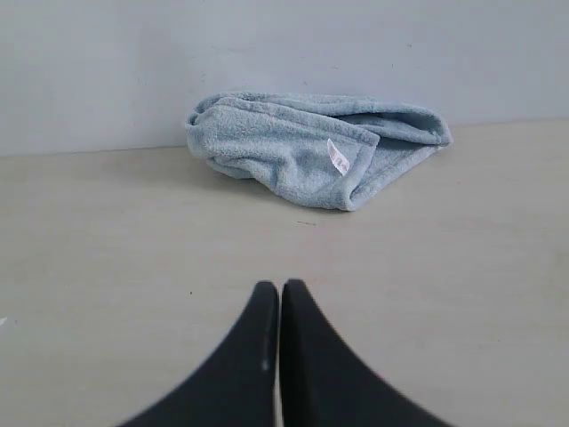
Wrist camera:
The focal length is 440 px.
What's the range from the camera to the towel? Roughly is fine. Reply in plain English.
Depth: 565 mm.
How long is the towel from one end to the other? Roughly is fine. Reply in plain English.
It comes to about 323 mm.
